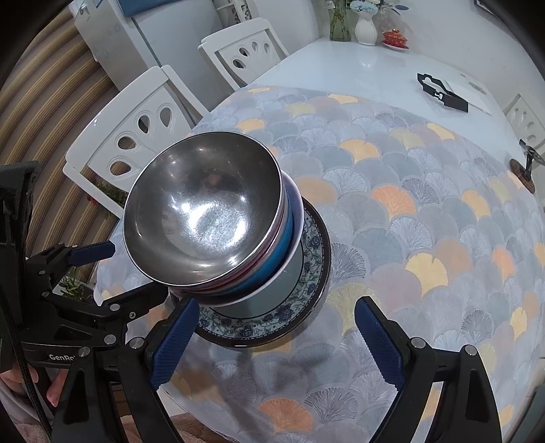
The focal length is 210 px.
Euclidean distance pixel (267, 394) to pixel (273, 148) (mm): 309
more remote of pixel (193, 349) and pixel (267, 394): pixel (193, 349)
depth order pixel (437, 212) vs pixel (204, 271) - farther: pixel (437, 212)
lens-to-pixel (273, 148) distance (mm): 290
